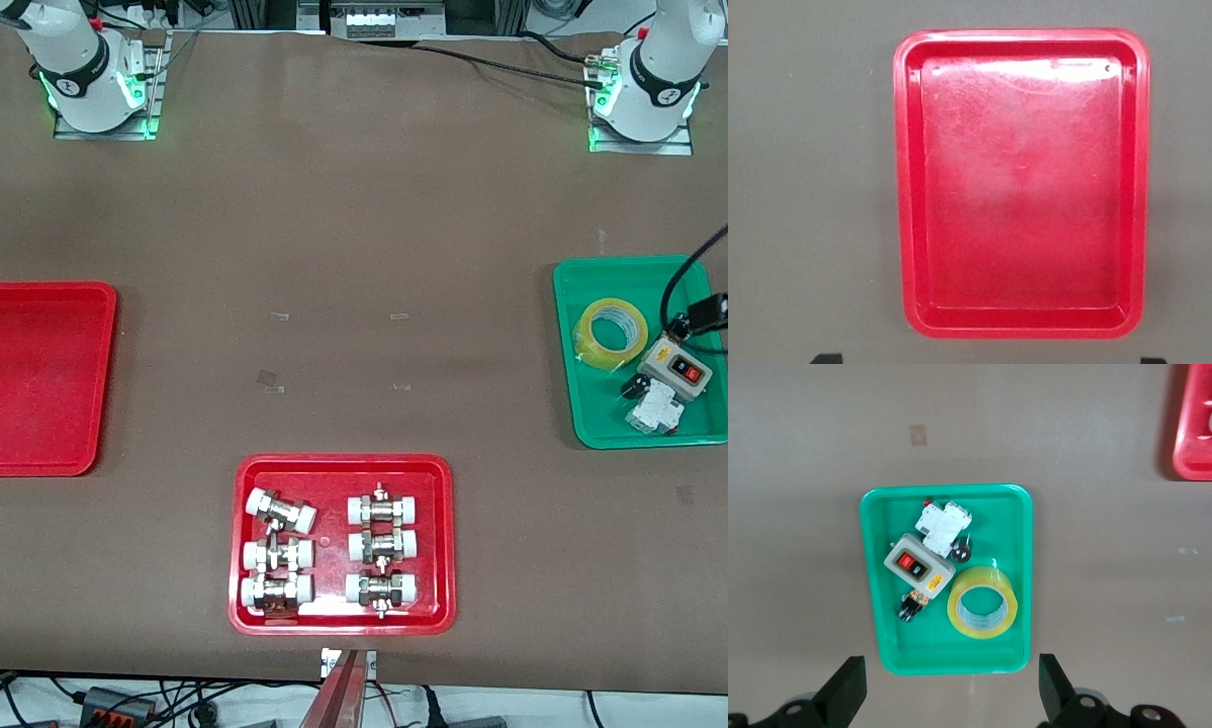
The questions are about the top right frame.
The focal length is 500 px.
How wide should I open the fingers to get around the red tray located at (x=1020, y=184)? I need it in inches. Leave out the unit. 10.5
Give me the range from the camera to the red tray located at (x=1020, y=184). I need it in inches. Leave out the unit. 22.1
